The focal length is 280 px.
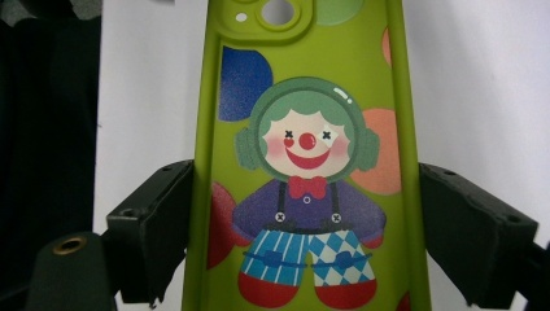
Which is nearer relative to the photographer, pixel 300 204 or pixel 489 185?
pixel 300 204

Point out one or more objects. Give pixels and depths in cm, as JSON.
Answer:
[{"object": "green clown phone case", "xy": [311, 161], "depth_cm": 8.2}]

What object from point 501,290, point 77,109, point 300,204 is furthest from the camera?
point 77,109

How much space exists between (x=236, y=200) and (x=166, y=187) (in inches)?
0.78

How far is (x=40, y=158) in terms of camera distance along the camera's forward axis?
0.223 meters

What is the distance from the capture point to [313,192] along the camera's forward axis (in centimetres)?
8.0

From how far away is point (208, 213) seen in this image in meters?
0.079

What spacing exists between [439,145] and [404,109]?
0.353 ft

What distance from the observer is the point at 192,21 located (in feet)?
0.661

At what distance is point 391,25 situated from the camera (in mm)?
92

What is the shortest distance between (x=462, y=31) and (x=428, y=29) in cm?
2.3

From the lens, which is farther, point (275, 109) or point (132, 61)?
point (132, 61)

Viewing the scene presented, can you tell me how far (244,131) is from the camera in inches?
3.32

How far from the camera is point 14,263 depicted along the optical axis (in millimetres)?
207

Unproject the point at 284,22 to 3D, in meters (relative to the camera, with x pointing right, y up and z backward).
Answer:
(0.003, 0.043, -0.092)

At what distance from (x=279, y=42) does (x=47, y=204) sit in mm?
238

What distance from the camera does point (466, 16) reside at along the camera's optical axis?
199 mm

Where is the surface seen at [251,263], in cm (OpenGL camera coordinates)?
(-0.6, -2.9, -7.6)
